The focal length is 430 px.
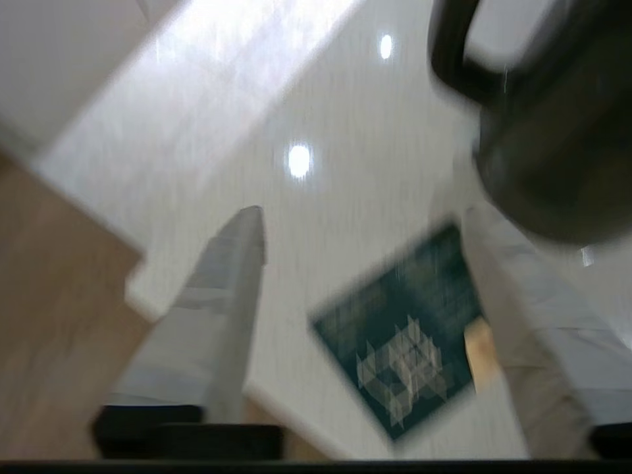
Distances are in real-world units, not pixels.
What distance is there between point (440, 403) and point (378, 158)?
197 millimetres

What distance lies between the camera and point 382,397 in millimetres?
301

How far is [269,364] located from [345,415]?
0.215 ft

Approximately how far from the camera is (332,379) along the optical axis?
0.307 metres

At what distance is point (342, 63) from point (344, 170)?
107 mm

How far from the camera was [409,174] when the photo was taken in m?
0.354

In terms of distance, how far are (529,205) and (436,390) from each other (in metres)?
0.144

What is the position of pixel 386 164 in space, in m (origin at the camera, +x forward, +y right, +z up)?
(0.358, 0.058, 0.061)

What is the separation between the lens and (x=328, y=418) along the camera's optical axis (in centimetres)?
29.8

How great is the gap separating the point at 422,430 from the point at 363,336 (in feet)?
0.249

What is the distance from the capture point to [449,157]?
0.357m

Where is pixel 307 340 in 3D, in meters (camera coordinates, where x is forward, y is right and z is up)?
(0.317, -0.006, -0.077)

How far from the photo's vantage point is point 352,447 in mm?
290

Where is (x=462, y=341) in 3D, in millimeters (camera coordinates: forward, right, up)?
(309, 107, -77)

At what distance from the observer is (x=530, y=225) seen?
0.298 m

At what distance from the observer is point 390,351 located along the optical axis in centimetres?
31.0

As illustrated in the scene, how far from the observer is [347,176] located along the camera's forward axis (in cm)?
35.5

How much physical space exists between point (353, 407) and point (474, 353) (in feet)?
0.315
